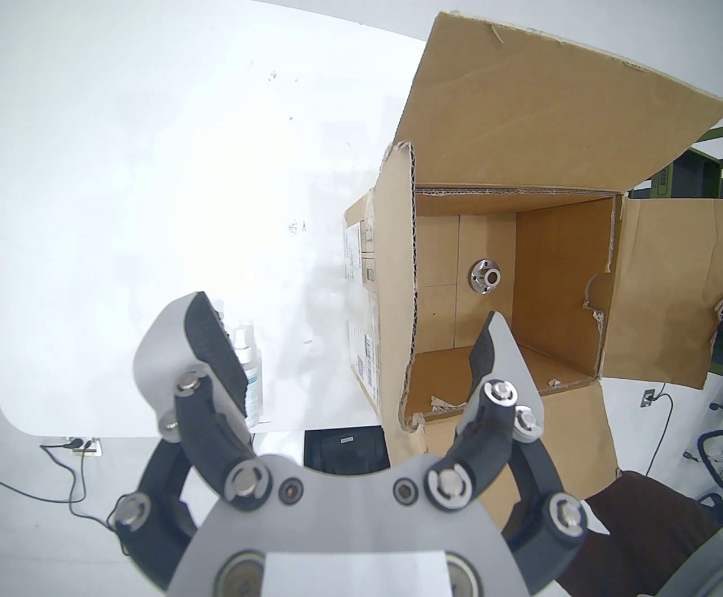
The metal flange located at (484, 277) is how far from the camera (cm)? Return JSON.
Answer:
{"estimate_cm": 44.5}
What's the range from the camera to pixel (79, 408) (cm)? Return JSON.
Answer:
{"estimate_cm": 35.1}
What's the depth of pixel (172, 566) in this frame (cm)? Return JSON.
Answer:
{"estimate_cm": 5.6}
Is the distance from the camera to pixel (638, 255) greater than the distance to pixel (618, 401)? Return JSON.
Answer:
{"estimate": false}
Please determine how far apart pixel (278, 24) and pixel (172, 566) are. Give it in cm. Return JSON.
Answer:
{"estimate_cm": 50.4}
